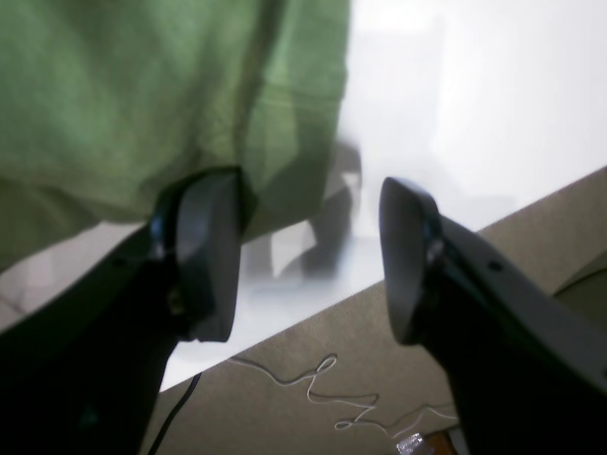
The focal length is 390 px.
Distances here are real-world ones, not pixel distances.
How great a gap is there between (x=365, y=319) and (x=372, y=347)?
131 millimetres

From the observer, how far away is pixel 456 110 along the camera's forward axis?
11.5 centimetres

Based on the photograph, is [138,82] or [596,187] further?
[596,187]

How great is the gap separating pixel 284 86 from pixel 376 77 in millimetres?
27

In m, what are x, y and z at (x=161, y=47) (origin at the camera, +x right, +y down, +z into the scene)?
(-0.035, -0.044, 0.095)

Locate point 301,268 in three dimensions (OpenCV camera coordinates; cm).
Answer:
(-0.1, 1.5, 14.1)

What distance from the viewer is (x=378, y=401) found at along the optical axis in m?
1.359

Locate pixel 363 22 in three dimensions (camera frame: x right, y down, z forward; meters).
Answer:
(0.015, -0.053, 0.100)

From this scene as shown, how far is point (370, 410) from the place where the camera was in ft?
4.518

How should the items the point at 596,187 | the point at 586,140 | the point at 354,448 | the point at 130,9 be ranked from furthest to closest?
the point at 354,448 → the point at 596,187 → the point at 586,140 → the point at 130,9

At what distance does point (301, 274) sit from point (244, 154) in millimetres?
54

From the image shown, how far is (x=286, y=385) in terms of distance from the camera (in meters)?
1.238

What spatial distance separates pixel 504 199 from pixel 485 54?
0.050 metres

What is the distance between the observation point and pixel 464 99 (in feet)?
0.373

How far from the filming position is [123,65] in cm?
9.5

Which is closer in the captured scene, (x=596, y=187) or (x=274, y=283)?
(x=274, y=283)

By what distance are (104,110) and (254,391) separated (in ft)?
4.169

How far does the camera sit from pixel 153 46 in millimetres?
95

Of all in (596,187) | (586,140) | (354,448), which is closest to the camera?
(586,140)

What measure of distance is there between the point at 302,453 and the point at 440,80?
1.632 meters

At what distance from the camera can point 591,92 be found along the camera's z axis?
0.118m

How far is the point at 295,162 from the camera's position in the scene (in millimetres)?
108

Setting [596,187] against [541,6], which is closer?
[541,6]
